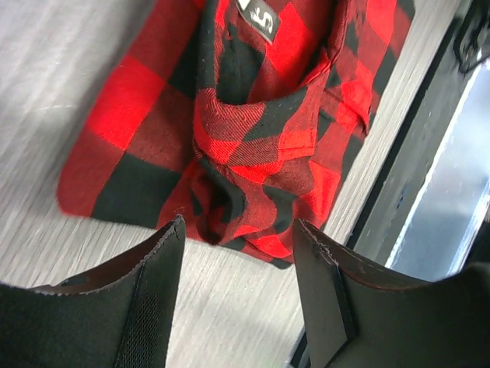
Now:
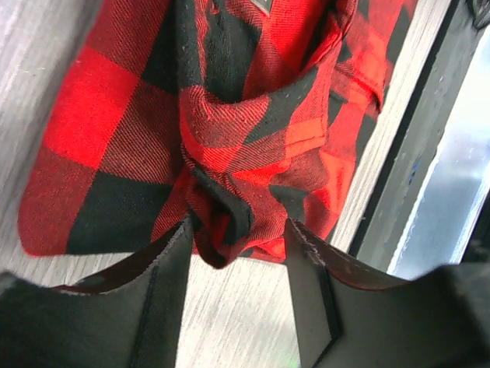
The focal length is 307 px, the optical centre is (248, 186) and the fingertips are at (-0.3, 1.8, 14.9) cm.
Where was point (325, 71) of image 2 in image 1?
[315, 92]
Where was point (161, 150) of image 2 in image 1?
[176, 142]
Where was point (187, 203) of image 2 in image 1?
[192, 191]
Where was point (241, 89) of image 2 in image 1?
[245, 99]
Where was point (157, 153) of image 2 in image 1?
[172, 144]
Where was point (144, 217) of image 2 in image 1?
[155, 198]
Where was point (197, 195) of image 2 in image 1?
[201, 184]
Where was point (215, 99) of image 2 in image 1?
[223, 101]
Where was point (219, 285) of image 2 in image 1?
[212, 275]
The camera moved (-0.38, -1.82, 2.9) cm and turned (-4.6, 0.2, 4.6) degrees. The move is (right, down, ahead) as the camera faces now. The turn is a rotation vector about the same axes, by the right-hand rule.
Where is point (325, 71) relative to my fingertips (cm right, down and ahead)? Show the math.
Match in image 1: (315, 92)
Lens distortion: small
Without the rotation = (315, 92) rotated by (4.6, -0.2, -4.6) degrees = (307, 59)
Shift in x = 307 - 325 = -18 px
Pixels from centre = 307 - 248 = 59 px
Depth = (focal length * move right - pixels from centre * move ahead) / shift = (307 * (-0.38) - 59 * 2.9) / (-18) = (-116.66 - 171.1) / (-18) = -287.76 / (-18) = 16.0 cm
Right of the camera = (x - centre x) * depth / focal length = (325 - 248) * 16.0 / 307 = 4.0 cm
Down from the camera = (y - centre y) * depth / focal length = (71 - 186) * 16.0 / 307 = -6.0 cm
Offset = (right, down, depth) - fingertips = (4.0, -6.0, 16.0) - (-0.3, 1.8, 14.9) = (4.3, -7.8, 1.1) cm
Between the fingers? no
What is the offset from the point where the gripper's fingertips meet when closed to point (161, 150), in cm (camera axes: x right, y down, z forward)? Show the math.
Match in image 1: (176, 142)
Lens distortion: small
Without the rotation = (176, 142) rotated by (4.6, -0.2, -4.6) degrees = (169, 123)
Shift in y = 123 - 150 = -27 px
Pixels from centre = 123 - 186 = -63 px
Depth = (focal length * move down - pixels from centre * move ahead) / shift = (307 * (-1.82) - (-63) * 2.9) / (-27) = (-558.74 - (-182.7)) / (-27) = -376.04 / (-27) = 13.9 cm
Right of the camera = (x - centre x) * depth / focal length = (161 - 248) * 13.9 / 307 = -3.9 cm
Down from the camera = (y - centre y) * depth / focal length = (150 - 186) * 13.9 / 307 = -1.6 cm
Offset = (right, down, depth) - fingertips = (-3.9, -1.6, 13.9) - (-0.3, 1.8, 14.9) = (-3.6, -3.4, -1.0) cm
Between the fingers? no
